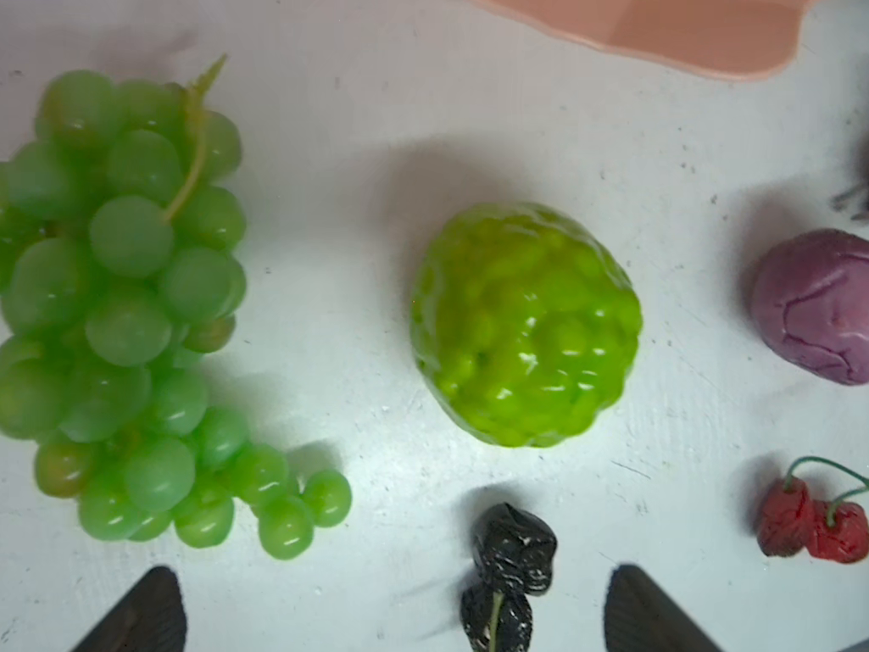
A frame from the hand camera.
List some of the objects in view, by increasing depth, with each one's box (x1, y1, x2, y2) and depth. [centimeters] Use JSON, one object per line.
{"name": "green bumpy fruit", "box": [411, 203, 642, 447], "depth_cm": 15.7}
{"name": "black shriveled cherry", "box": [471, 503, 558, 595], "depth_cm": 21.5}
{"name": "red cherry", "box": [757, 477, 819, 557], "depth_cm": 24.0}

